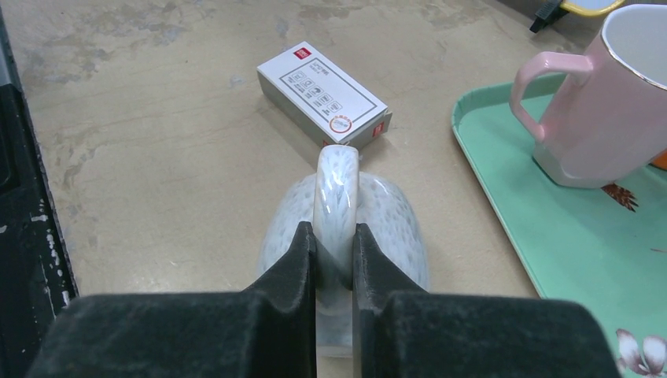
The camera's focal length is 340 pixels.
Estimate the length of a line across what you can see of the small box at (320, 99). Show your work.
True size: about 11.5 cm
Edge pixels: (270, 60), (371, 140)
Size in pixels = sqrt((371 - 270)^2 + (140 - 60)^2) = 129 px
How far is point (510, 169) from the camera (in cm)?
28.5
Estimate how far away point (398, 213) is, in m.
0.170
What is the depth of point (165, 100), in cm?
32.4
